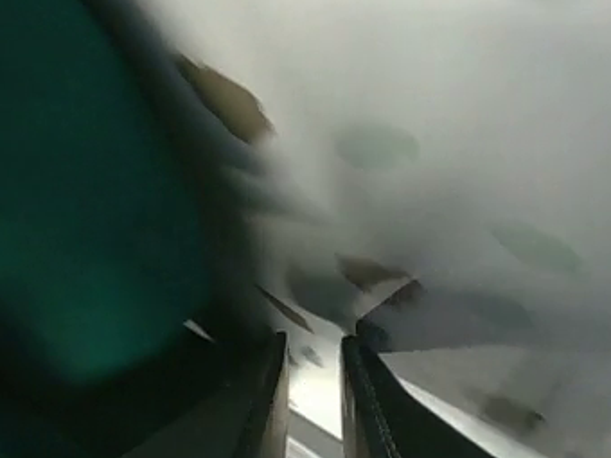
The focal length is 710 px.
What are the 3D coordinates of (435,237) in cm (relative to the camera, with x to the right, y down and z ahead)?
(1.8, 0.1, 9.6)

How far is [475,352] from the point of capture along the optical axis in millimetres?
113

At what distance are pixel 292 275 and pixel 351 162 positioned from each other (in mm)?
55

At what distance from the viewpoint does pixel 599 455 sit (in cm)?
10.8

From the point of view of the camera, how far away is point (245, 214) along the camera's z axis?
0.140 meters

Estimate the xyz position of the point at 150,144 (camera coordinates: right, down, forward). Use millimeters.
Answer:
(-25, -13, 113)

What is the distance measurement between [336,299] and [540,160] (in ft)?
0.241

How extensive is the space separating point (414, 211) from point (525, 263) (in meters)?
0.017

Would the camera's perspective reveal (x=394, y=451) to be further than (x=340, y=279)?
No

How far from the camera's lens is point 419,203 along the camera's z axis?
0.303 ft

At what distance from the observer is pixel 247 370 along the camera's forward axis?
4.61 inches

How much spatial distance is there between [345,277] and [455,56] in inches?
2.53

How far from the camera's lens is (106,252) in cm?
11.1

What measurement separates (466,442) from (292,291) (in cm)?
7.3

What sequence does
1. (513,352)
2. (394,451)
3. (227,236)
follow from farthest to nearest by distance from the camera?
1. (227,236)
2. (513,352)
3. (394,451)

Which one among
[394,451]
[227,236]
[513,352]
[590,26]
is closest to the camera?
[590,26]

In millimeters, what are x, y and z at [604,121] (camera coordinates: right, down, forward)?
(26, -9, 61)

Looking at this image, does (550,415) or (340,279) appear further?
(340,279)

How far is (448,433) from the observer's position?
90 mm

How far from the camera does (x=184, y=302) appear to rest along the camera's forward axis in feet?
0.412

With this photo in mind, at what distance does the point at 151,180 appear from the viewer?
0.114 metres
